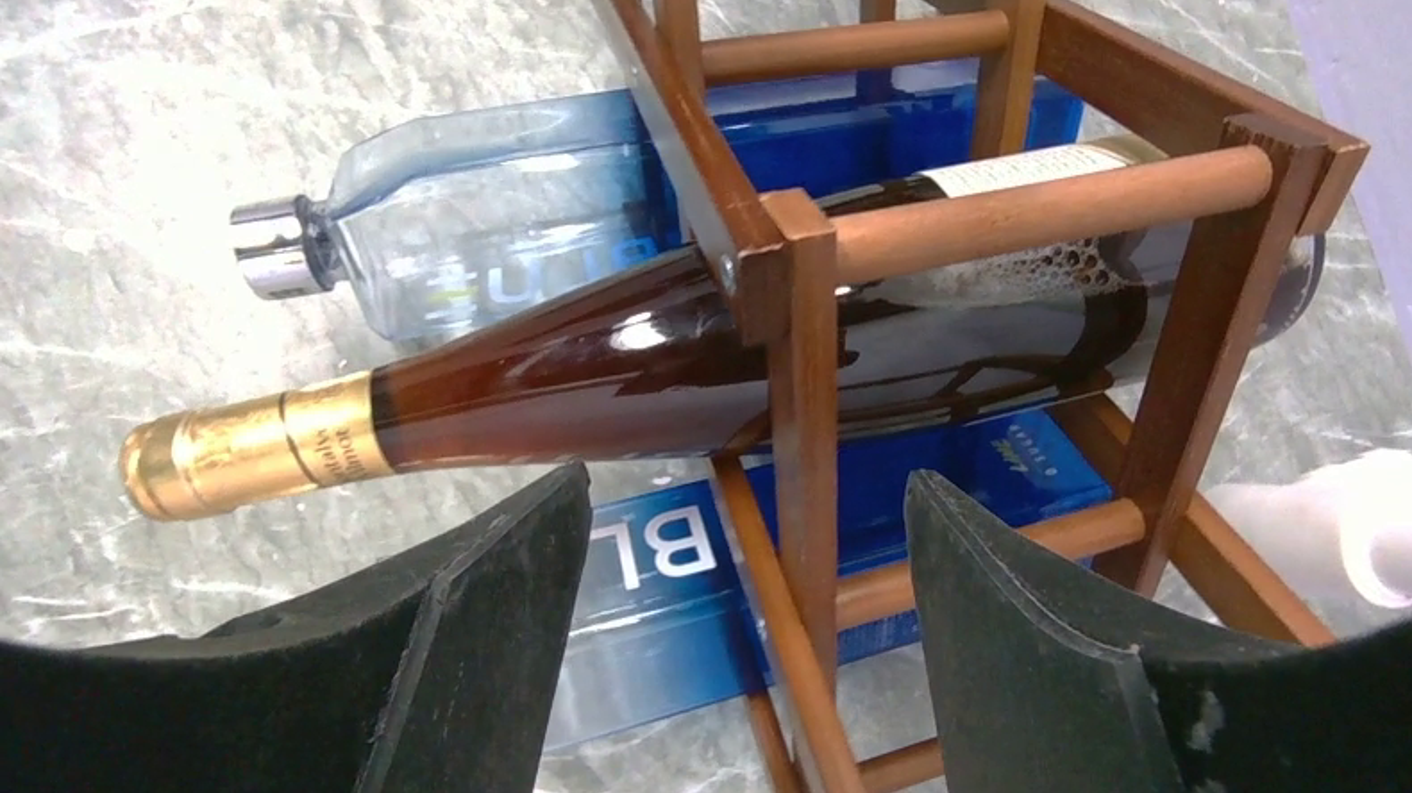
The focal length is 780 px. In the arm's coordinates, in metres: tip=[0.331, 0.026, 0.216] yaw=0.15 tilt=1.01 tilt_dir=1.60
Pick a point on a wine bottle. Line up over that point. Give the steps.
Wine bottle: pixel (617, 374)
Going straight down, the gripper lands at: (689, 492)
Error right in the picture ≈ -0.025 m
Error up in the picture ≈ 0.030 m
Picture right, in the arm's axes = (cos(yaw), sin(yaw)) = (cos(0.15), sin(0.15)) = (0.989, 0.149)
Picture up, in the arm's axes = (-sin(yaw), cos(yaw)) = (-0.149, 0.989)
Move = error right · picture right + error up · picture up = -0.025 · (0.989, 0.149) + 0.030 · (-0.149, 0.989) = (-0.029, 0.026) m
New position = tip + move = (0.331, 0.026) + (-0.029, 0.026) = (0.302, 0.052) m
Distance to move = √((-0.029)² + 0.026²) = 0.039 m
Already lined up (within 0.02 m)? 0.039 ≥ 0.02, so no
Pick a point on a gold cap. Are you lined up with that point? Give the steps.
Gold cap: pixel (224, 458)
Going straight down, the gripper lands at: (689, 492)
Error right in the picture ≈ -0.121 m
Error up in the picture ≈ 0.008 m
Picture right, in the arm's axes = (cos(yaw), sin(yaw)) = (cos(0.15), sin(0.15)) = (0.989, 0.149)
Picture up, in the arm's axes = (-sin(yaw), cos(yaw)) = (-0.149, 0.989)
Move = error right · picture right + error up · picture up = -0.121 · (0.989, 0.149) + 0.008 · (-0.149, 0.989) = (-0.121, -0.010) m
New position = tip + move = (0.331, 0.026) + (-0.121, -0.010) = (0.210, 0.016) m
Distance to move = √((-0.121)² + (-0.010)²) = 0.121 m
Lined up (within 0.02 m)? 0.121 ≥ 0.02, so no
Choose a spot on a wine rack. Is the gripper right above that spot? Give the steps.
Wine rack: pixel (1255, 177)
Going straight down, the gripper lands at: (689, 492)
Error right in the picture ≈ 0.102 m
Error up in the picture ≈ 0.062 m
Picture right, in the arm's axes = (cos(yaw), sin(yaw)) = (cos(0.15), sin(0.15)) = (0.989, 0.149)
Picture up, in the arm's axes = (-sin(yaw), cos(yaw)) = (-0.149, 0.989)
Move = error right · picture right + error up · picture up = 0.102 · (0.989, 0.149) + 0.062 · (-0.149, 0.989) = (0.092, 0.077) m
New position = tip + move = (0.331, 0.026) + (0.092, 0.077) = (0.423, 0.103) m
Distance to move = √(0.092² + 0.077²) = 0.120 m
Lined up (within 0.02 m)? 0.120 ≥ 0.02, so no
